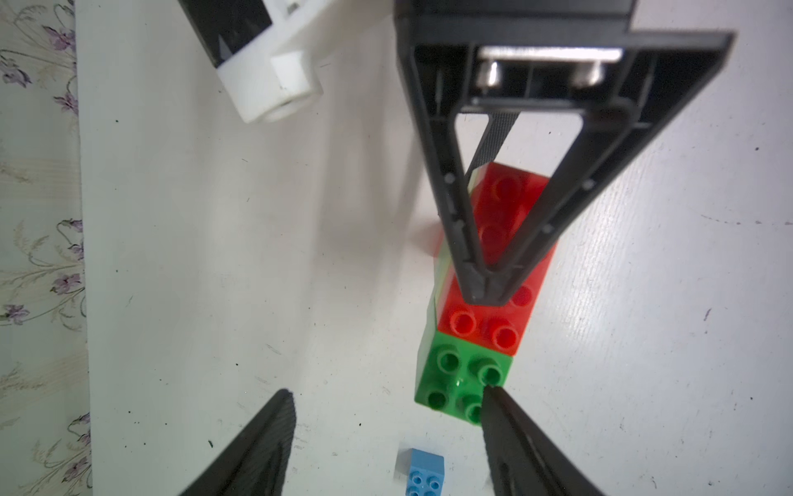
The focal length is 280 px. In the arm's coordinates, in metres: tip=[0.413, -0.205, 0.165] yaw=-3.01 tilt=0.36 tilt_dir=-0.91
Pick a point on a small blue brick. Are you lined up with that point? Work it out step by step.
Small blue brick: at (425, 474)
Spot straight below the gripper: (425, 275)
Offset right in the image ≈ 0.005 m
Offset up in the image ≈ -0.169 m
Image right, in the arm's axes = (cos(yaw), sin(yaw)) = (cos(-3.01), sin(-3.01)) = (-0.991, -0.131)
Image up, in the arm's axes = (-sin(yaw), cos(yaw)) = (0.131, -0.991)
Move = offset right × image right + offset up × image up = 0.005 × (-0.991, -0.131) + (-0.169) × (0.131, -0.991) = (-0.027, 0.167) m
Target = tip + move = (0.413, -0.205) + (-0.027, 0.167) = (0.386, -0.038) m
Distance to move = √((-0.027)² + 0.167²) = 0.169 m
Lined up (within 0.02 m)? 0.169 ≥ 0.02, so no
